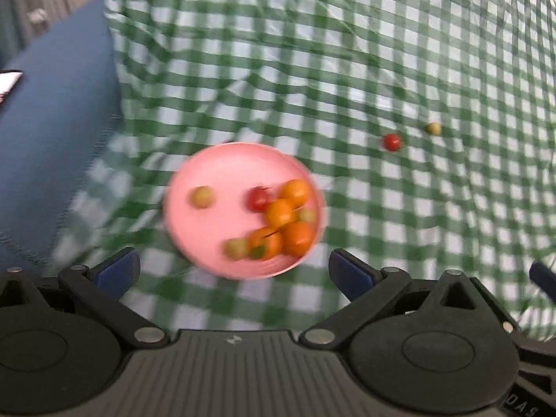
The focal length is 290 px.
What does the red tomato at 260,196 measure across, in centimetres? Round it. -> About 3 centimetres across.
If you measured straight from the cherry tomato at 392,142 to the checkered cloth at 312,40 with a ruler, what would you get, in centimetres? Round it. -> My estimate is 26 centimetres.
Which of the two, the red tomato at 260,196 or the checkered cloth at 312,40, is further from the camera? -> The checkered cloth is the farther one.
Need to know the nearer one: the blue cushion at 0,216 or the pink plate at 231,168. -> Closer: the blue cushion
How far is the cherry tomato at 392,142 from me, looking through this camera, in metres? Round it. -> 0.45 metres.
